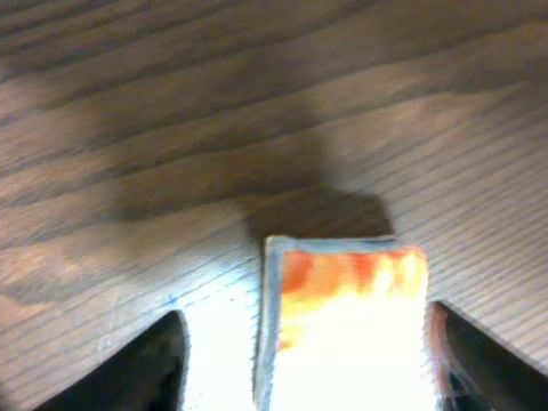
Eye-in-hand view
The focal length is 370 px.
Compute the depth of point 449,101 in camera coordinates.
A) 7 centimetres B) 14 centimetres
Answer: B
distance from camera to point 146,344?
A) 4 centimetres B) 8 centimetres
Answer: B
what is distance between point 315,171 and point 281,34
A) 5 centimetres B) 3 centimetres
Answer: A
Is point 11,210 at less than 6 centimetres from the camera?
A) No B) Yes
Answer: A
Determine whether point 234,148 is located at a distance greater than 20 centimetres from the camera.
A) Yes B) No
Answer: B
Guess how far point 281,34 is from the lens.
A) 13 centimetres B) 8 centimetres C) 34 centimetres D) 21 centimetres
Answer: A
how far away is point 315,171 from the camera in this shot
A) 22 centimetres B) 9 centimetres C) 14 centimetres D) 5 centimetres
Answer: C
